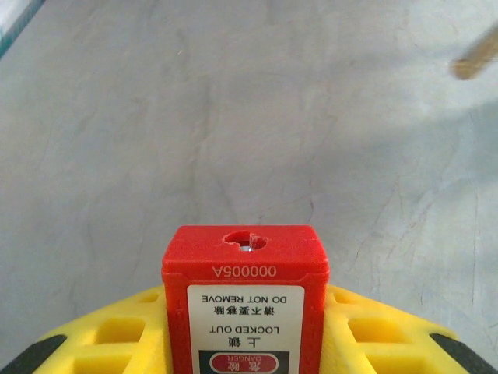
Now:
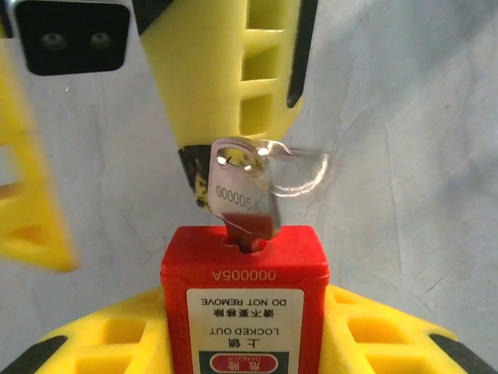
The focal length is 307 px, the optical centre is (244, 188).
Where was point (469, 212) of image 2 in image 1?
out of view
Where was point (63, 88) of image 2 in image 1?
[175, 49]
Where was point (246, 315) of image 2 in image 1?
moved
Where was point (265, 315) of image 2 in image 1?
moved
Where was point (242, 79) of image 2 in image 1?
out of view
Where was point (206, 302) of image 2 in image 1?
moved
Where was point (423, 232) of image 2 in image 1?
[494, 282]
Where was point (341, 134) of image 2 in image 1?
[441, 189]
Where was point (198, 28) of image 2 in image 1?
out of view
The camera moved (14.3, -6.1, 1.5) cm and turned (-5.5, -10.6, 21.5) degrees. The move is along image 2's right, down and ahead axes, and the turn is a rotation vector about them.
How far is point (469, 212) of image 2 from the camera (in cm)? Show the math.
Match in image 1: out of view, so can't triangulate
Depth by eye ≈ 18.5 cm
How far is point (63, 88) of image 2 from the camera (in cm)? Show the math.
Match in image 1: (175, 49)
Lens distortion: small
Corrected for the turn = (175, 49) rotated by (5.5, 10.6, -21.5) degrees = (179, 44)
Parallax in x = 179 - 63 = 116 px
Pixels from centre = 179 - 244 = -65 px
Depth = (focal length × move right - pixels from centre × move ahead) / parallax = (307 × 14.3 - (-65) × 1.5) / 116 = (4390.1 - (-97.5)) / 116 = 4487.6 / 116 = 38.7 cm
